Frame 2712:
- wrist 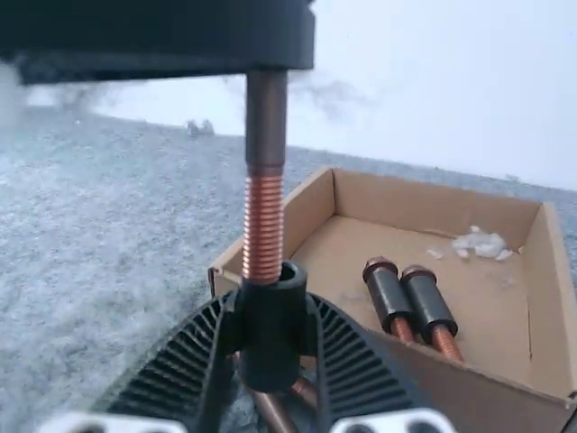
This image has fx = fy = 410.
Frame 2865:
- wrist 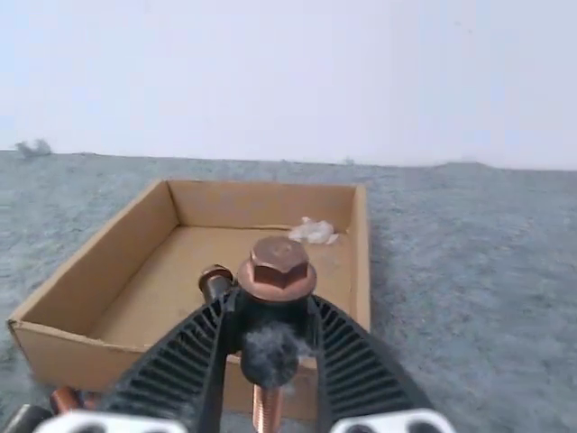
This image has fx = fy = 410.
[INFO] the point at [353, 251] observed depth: 23.5 cm.
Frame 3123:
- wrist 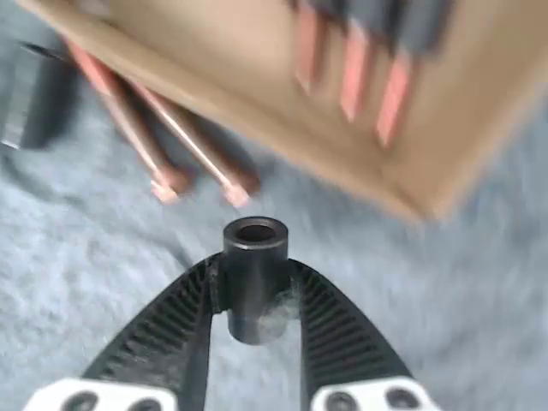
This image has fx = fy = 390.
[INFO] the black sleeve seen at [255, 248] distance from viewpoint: 11.0 cm.
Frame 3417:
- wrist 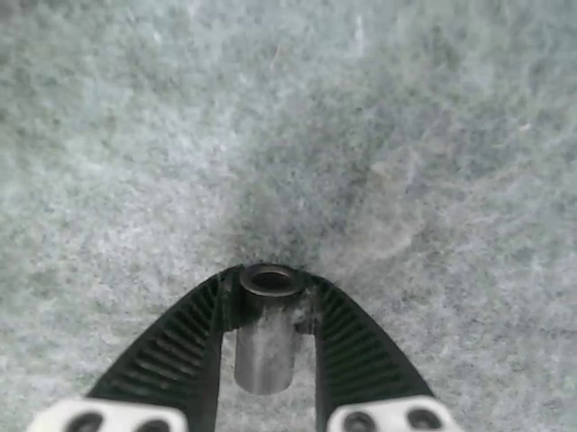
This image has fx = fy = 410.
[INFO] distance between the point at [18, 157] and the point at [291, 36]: 8.1 cm.
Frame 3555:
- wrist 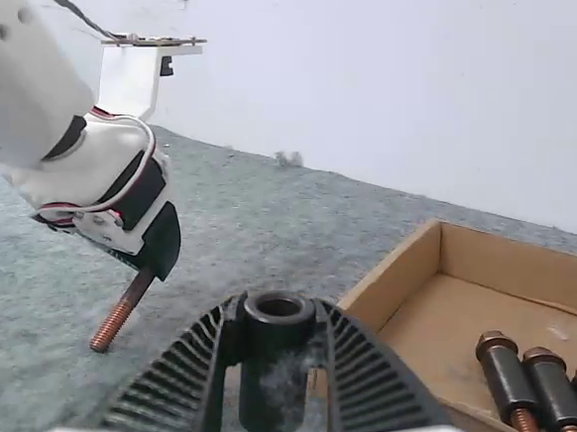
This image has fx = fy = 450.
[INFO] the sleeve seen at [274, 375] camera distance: 11.4 cm.
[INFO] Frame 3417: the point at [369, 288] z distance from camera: 12.3 cm.
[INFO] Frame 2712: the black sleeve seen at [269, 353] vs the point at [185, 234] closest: The black sleeve seen at [269, 353].
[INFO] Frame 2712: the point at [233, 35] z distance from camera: 7.0 cm.
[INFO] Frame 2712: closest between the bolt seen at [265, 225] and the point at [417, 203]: The bolt seen at [265, 225].
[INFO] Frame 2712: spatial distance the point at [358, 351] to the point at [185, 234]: 22.4 cm.
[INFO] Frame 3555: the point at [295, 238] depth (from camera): 36.0 cm.
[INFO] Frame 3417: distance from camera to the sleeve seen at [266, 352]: 11.2 cm.
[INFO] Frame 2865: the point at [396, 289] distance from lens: 25.1 cm.
